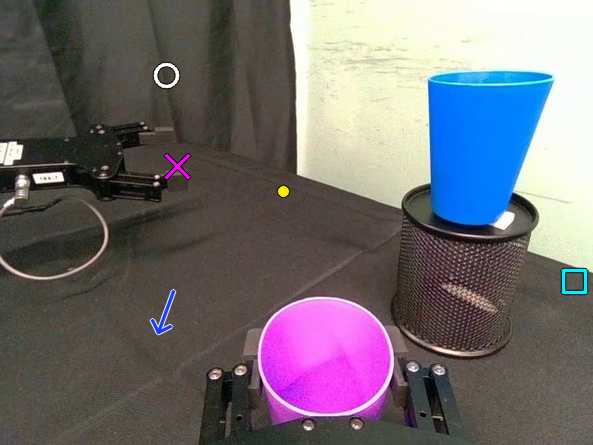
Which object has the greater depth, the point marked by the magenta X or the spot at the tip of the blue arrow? point marked by the magenta X
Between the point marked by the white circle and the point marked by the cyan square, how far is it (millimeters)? 770
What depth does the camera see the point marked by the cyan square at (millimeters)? 325
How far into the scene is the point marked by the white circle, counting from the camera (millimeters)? 760
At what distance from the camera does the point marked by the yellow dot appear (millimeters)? 549
